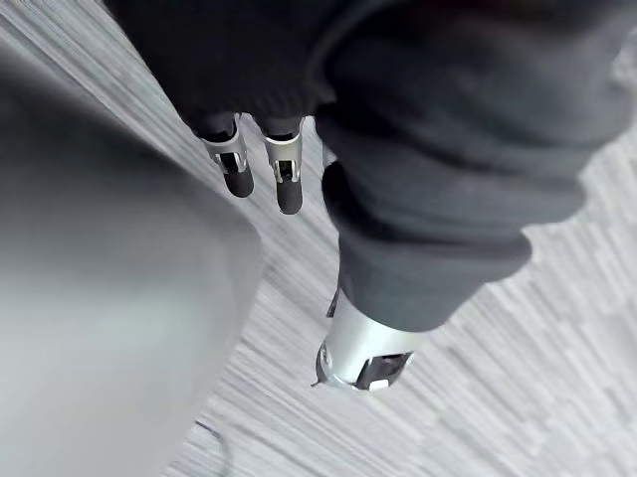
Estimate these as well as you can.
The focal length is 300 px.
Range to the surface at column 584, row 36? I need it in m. 0.073
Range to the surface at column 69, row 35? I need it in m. 0.435
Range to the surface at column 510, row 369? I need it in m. 0.850
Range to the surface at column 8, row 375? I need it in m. 0.113
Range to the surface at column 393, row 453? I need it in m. 0.739
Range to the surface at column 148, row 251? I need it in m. 0.161
